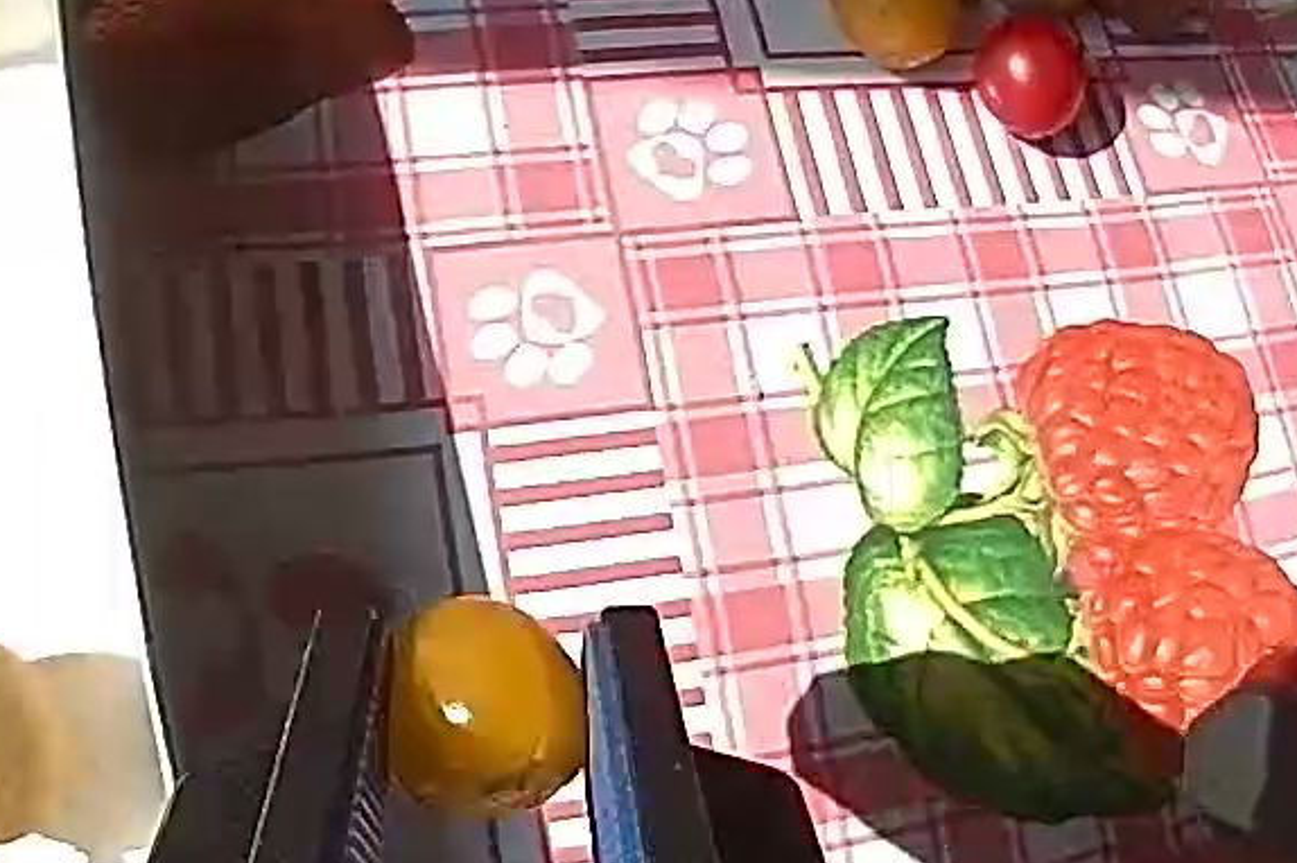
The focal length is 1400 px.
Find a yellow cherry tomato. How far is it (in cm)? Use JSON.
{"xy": [480, 703], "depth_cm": 11.5}
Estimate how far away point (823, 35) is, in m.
0.23
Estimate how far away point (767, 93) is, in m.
0.23
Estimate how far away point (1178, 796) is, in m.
0.18
